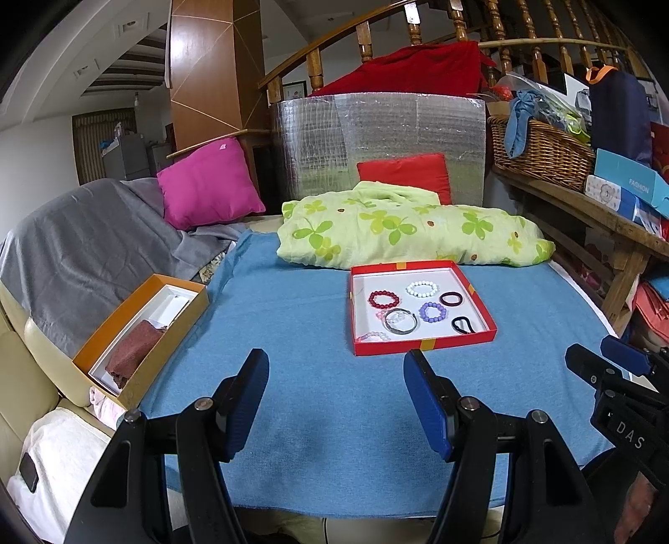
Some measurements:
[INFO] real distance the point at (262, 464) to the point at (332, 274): 485 millimeters
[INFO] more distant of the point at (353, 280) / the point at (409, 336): the point at (353, 280)
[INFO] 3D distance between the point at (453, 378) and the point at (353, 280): 340 millimeters
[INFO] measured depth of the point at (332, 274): 669 millimeters
